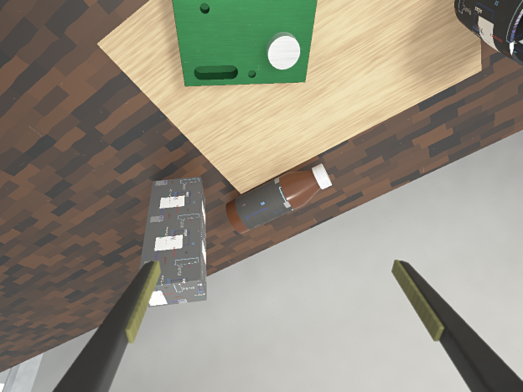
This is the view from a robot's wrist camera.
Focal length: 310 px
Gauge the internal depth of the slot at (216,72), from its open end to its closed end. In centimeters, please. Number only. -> 1.5
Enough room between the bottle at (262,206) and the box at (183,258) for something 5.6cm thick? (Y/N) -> N
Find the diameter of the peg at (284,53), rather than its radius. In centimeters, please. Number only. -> 2.8
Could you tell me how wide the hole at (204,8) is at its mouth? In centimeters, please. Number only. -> 0.8
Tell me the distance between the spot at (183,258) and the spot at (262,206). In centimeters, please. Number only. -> 12.3
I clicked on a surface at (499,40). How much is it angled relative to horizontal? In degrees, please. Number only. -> 89
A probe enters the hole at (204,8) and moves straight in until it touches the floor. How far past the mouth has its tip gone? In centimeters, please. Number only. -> 1.1
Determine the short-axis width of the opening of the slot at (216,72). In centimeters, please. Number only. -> 1.3
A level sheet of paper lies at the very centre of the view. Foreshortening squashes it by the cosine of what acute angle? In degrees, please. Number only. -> 46
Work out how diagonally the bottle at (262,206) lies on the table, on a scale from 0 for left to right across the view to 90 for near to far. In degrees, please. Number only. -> 29
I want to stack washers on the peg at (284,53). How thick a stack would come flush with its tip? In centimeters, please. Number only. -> 1.0
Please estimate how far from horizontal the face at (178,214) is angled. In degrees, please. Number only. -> 90
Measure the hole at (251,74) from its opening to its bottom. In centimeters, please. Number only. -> 0.5
